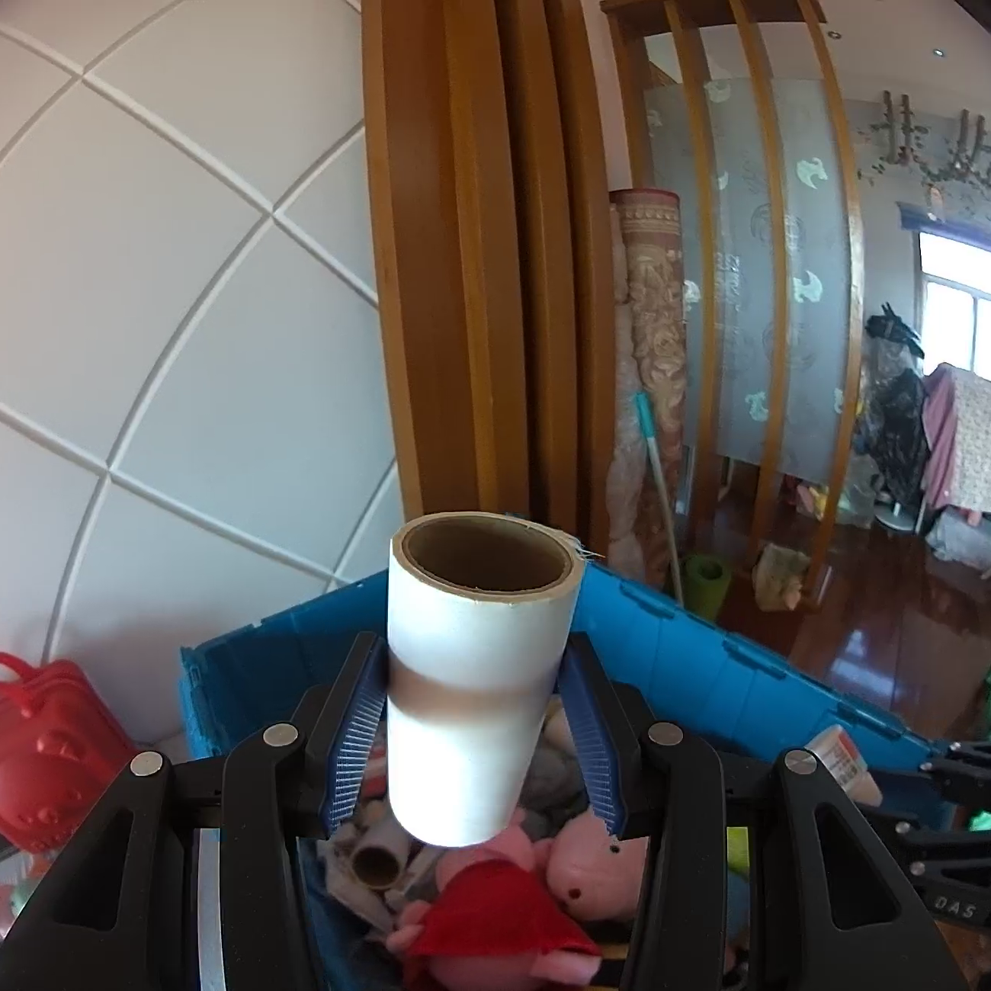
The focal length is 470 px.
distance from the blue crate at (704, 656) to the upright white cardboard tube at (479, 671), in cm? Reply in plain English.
Measured in 3D, the distance from the blue crate at (704, 656) to the upright white cardboard tube at (479, 671) is 34.9cm.
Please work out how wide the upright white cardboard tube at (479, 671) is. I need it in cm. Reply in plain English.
The breadth of the upright white cardboard tube at (479, 671) is about 3.9cm.
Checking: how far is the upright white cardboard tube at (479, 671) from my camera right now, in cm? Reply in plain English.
The distance between the lens and the upright white cardboard tube at (479, 671) is 9.3cm.
